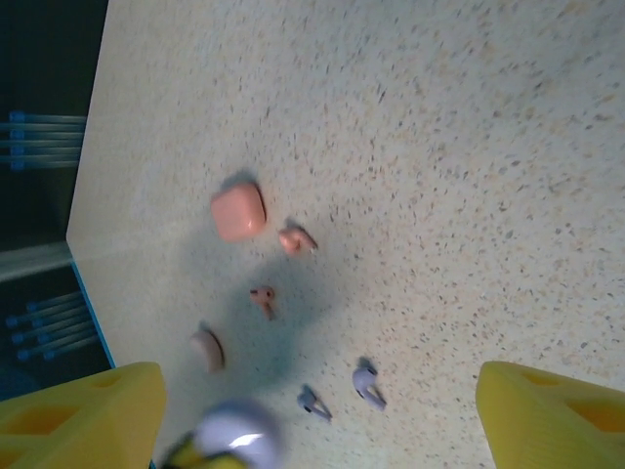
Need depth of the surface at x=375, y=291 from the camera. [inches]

About 9.9 in from the camera.

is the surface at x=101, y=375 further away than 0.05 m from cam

Yes

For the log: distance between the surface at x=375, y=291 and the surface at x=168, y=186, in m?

approx 0.288 m

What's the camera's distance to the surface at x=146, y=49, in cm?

Roughly 40.0 cm from the viewpoint.

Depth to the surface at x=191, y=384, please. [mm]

Estimated at 508 mm.

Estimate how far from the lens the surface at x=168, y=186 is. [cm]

The depth is 43.1 cm.

